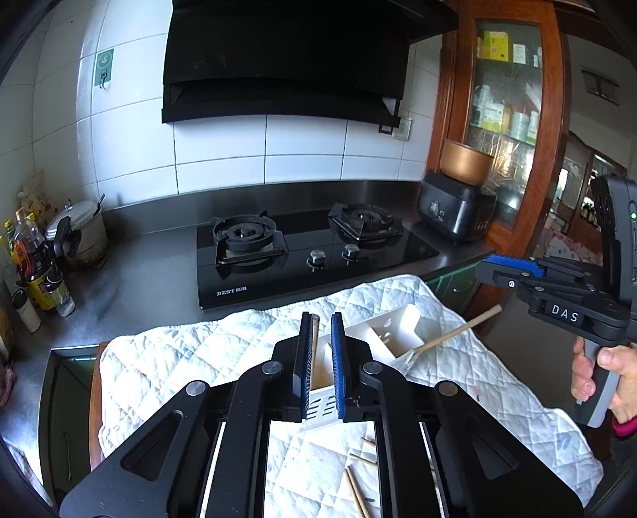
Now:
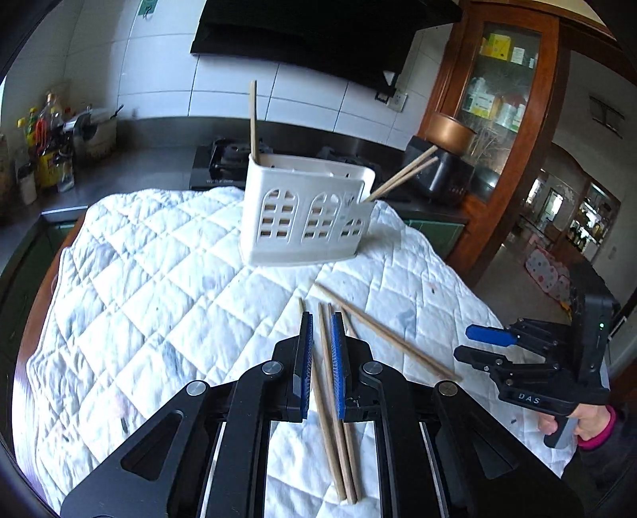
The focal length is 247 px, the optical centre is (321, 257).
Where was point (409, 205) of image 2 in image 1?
[437, 259]
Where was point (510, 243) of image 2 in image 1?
hidden
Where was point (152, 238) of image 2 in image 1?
hidden
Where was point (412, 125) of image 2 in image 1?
[421, 151]
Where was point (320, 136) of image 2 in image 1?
[326, 189]
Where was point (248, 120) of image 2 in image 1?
[247, 189]
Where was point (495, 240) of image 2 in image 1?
hidden
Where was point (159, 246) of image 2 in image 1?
hidden
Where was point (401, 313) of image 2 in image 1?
hidden
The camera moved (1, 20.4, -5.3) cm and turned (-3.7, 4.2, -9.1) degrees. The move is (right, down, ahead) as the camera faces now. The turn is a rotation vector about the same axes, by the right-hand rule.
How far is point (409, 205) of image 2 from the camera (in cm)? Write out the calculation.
Same point in image 1: (437, 259)
Lens distortion: too large to triangulate
Depth ≈ 83.1 cm
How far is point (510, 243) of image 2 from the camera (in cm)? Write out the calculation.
Same point in image 1: hidden, so can't triangulate
Depth ≈ 369.6 cm
